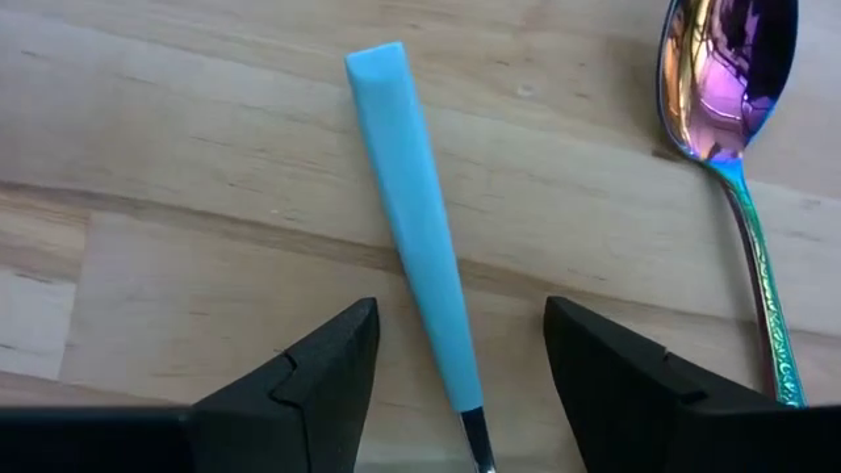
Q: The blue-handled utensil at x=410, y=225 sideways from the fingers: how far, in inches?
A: left by 0.5
